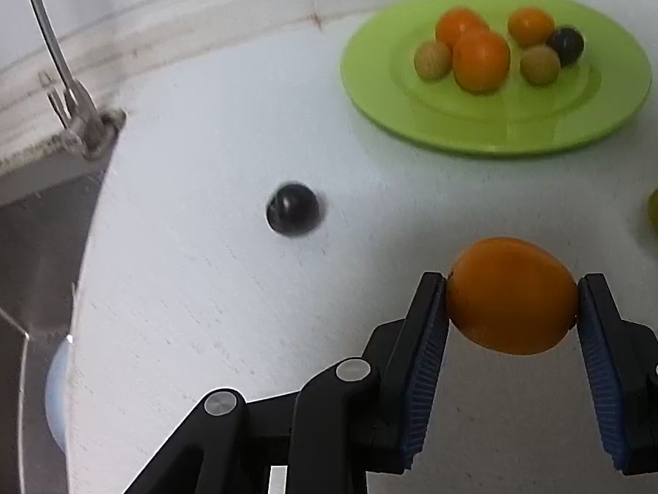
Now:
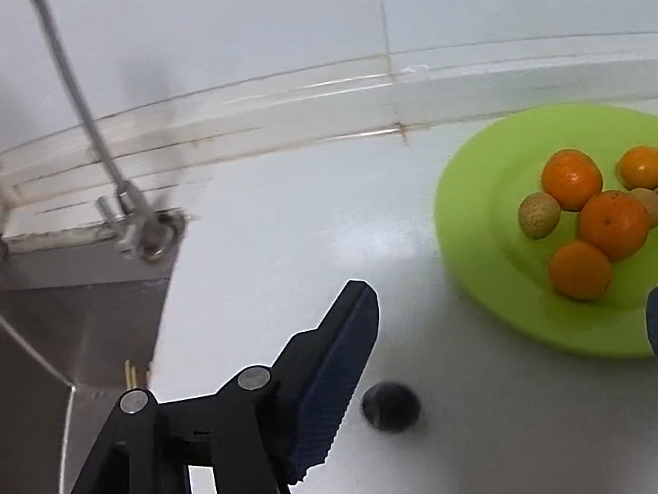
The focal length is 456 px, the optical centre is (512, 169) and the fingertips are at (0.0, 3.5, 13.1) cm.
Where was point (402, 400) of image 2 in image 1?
[305, 200]
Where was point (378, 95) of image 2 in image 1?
out of view
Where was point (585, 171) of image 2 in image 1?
[471, 21]
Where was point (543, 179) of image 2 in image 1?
[436, 31]
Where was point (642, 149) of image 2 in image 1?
[527, 10]
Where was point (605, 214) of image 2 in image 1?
[482, 41]
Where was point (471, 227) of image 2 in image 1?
[376, 79]
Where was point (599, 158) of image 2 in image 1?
[489, 17]
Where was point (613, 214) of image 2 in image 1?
[491, 44]
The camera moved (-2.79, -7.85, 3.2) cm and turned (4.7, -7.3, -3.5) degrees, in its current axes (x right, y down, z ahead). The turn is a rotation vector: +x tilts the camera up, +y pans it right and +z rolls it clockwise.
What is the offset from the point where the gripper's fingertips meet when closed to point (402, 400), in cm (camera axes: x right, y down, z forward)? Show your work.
Match in image 1: (305, 200)
Lens distortion: too large to triangulate
Estimated depth ≈ 18.2 cm
Right of the camera ≈ -4.9 cm
Down from the camera ≈ 10.4 cm
From the fingertips = (right, down, depth) − fingertips = (-4.9, 10.4, 18.2) − (0.0, 3.5, 13.1) = (-4.9, 6.9, 5.1) cm
If I closed now, would that point be between the fingertips? no
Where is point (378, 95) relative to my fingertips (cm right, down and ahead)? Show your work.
Match in image 1: out of view, so can't triangulate
Estimated depth ≈ 35.0 cm
Right of the camera ≈ -10.7 cm
Down from the camera ≈ -6.0 cm
From the fingertips = (right, down, depth) − fingertips = (-10.7, -6.0, 35.0) − (0.0, 3.5, 13.1) = (-10.7, -9.5, 21.9) cm
If I closed now, would that point be between the fingertips? no
